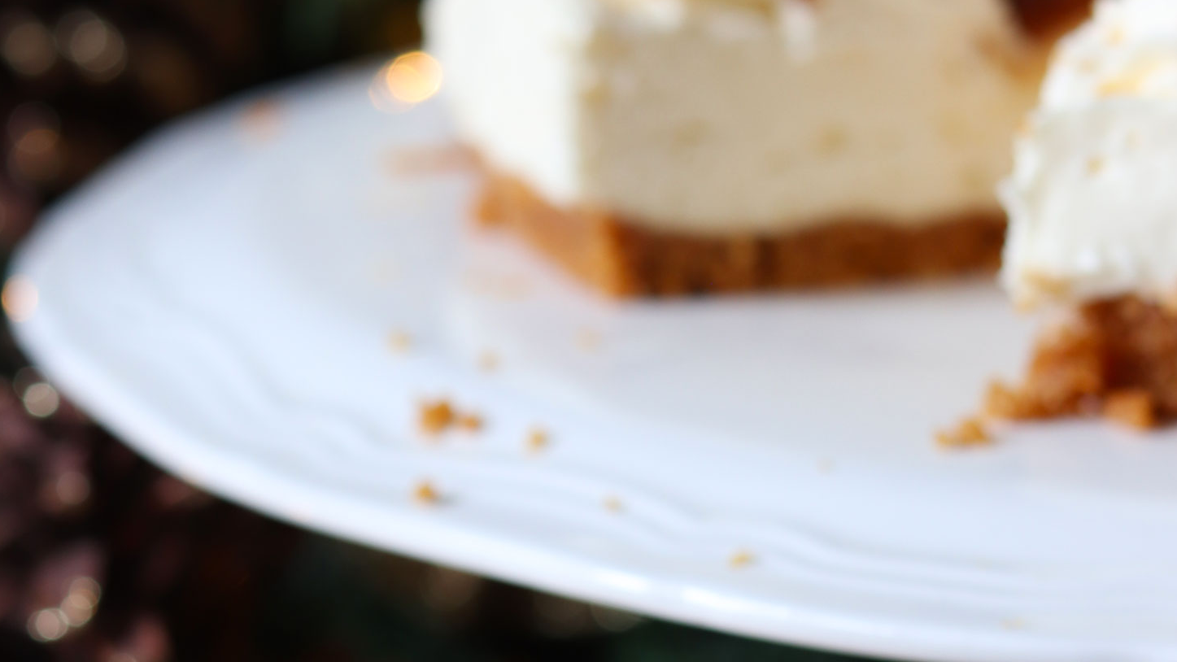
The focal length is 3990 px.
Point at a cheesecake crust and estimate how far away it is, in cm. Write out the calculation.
Position in the image: (737, 252)
Endpoints: (473, 213), (996, 262)
Apparent size = sqrt((996 - 473)**2 + (262 - 213)**2) = 525 px
Real size ~ 7.1 cm
Depth = focal length * real size / apparent size = 3990 * 7.1 / 525 = 54.0 cm
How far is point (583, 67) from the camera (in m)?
0.520
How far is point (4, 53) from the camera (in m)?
0.607
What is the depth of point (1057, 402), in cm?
46.1
